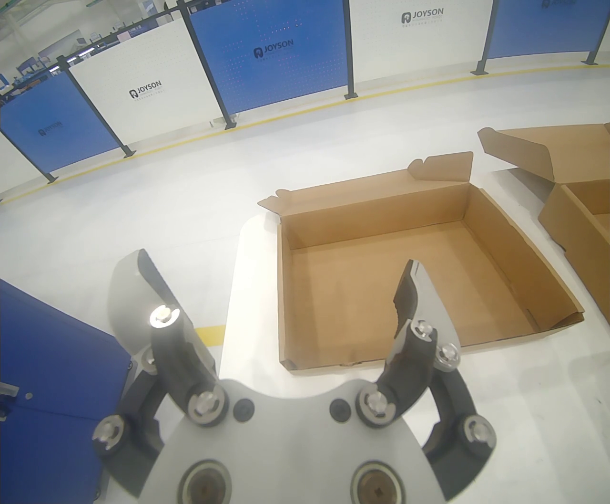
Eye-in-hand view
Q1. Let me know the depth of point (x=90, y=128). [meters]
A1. Around 2.901 meters.

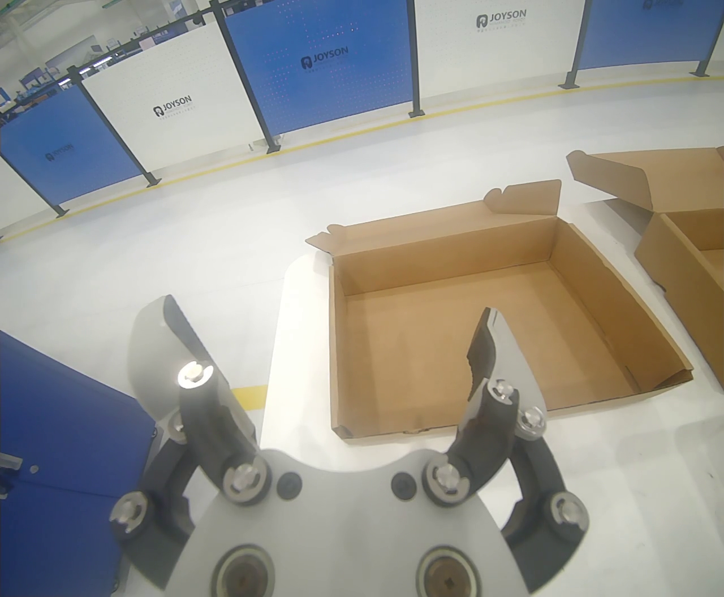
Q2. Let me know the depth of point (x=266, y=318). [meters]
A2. Around 1.498 meters.

